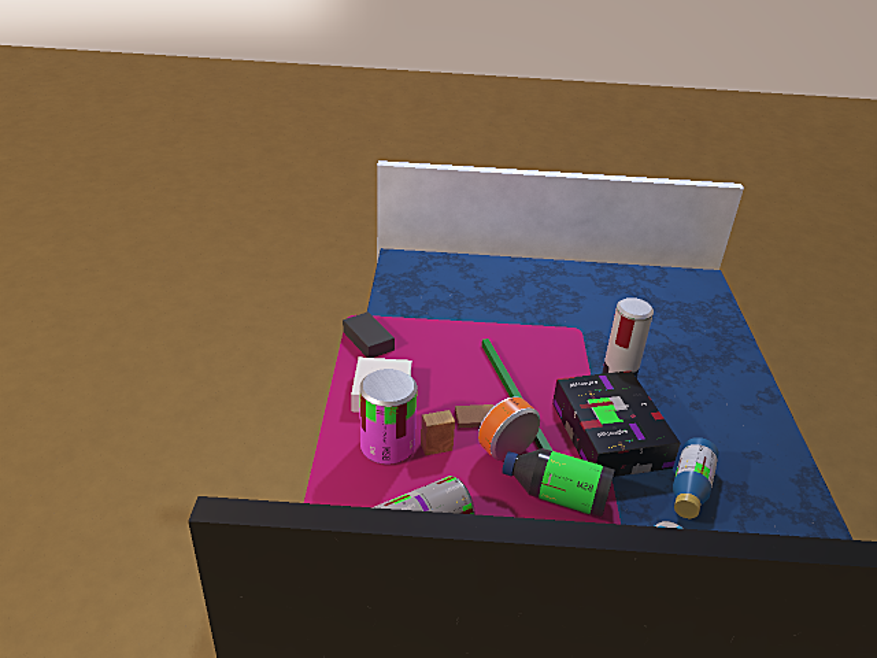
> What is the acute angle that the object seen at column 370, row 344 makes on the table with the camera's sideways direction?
56°
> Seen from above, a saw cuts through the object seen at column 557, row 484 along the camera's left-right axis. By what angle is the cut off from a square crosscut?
71°
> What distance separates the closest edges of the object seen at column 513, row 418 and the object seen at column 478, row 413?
2.9 centimeters
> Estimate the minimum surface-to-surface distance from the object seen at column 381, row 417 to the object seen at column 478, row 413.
6.9 centimeters
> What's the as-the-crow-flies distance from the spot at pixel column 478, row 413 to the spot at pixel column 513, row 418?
11.7 centimeters
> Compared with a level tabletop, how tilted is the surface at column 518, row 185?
90°
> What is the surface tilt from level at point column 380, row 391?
0°
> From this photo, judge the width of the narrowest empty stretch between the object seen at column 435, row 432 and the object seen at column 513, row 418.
3.3 centimeters
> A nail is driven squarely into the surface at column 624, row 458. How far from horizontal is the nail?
0°
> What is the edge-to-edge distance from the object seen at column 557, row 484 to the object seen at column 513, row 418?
1.2 centimeters
